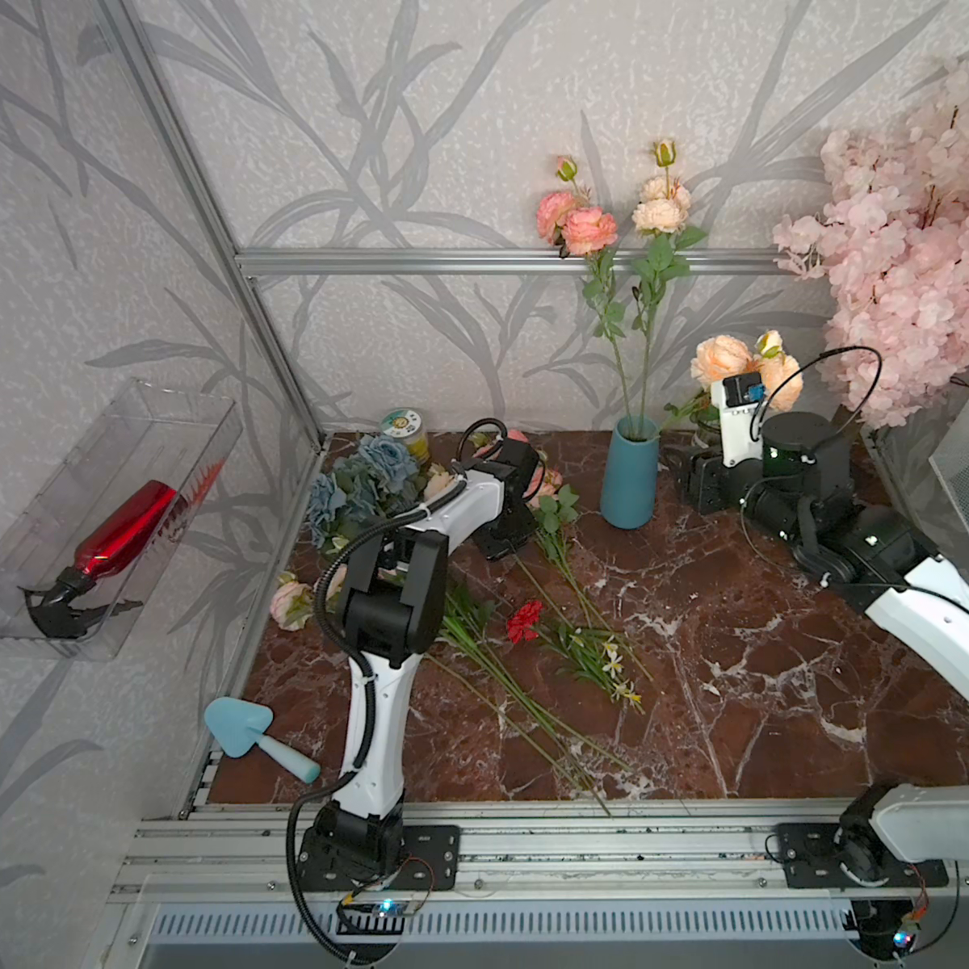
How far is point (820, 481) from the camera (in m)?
0.496
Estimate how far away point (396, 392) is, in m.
1.191
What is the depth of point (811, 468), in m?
0.496
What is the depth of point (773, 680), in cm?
90.1
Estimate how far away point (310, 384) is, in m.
1.166
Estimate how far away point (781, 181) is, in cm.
89.2
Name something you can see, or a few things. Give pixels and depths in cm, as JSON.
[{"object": "pink cherry blossom tree", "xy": [948, 233], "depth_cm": 74.2}]
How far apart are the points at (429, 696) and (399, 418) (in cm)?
52.9
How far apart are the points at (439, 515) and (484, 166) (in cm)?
54.5
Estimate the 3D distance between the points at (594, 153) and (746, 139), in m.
0.217
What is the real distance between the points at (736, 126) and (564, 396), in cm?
55.2
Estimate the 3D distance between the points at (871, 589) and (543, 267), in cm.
72.0
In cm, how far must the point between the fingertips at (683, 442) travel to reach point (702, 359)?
11.8
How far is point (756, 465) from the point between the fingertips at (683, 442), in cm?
12.6
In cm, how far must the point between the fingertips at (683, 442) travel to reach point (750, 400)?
13.4
